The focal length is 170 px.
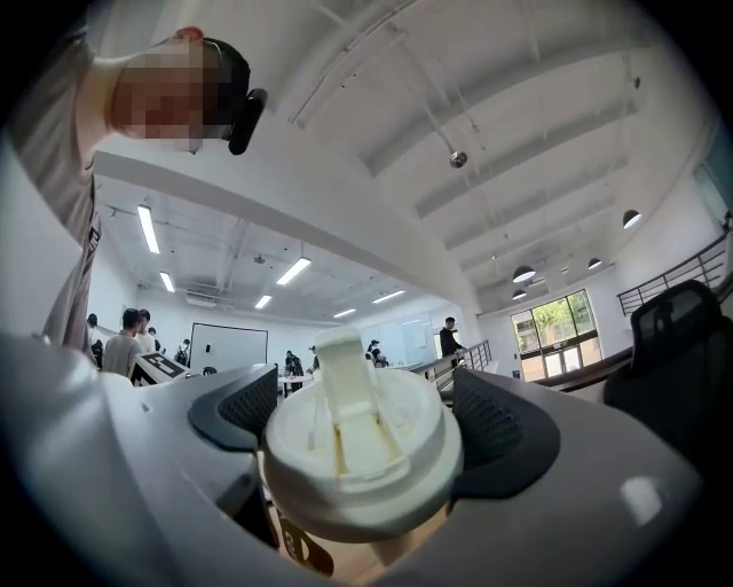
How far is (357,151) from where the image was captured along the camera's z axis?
6.743 ft

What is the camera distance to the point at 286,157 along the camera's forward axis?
1.26 metres

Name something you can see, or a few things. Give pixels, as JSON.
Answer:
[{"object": "clamped bottle", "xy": [364, 441]}]

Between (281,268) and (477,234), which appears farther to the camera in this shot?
(281,268)

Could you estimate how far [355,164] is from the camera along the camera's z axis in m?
2.09

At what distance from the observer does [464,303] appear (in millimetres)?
4382

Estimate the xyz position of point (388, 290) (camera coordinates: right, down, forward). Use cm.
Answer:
(84.7, 12.5, 628.7)

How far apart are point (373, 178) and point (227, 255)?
3.52 meters

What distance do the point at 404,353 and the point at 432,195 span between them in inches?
181.08

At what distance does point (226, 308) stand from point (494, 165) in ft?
26.19

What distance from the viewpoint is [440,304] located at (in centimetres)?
523.5

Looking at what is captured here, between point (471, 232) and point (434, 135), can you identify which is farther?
point (471, 232)

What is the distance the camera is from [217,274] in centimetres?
395.2

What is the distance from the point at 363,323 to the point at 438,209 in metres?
4.81

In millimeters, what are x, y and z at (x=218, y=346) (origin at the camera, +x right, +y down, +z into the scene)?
(-2258, 914, 2101)

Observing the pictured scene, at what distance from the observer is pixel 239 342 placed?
2.35 metres

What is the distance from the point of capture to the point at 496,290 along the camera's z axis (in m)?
5.71

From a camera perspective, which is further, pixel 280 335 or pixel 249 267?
pixel 280 335
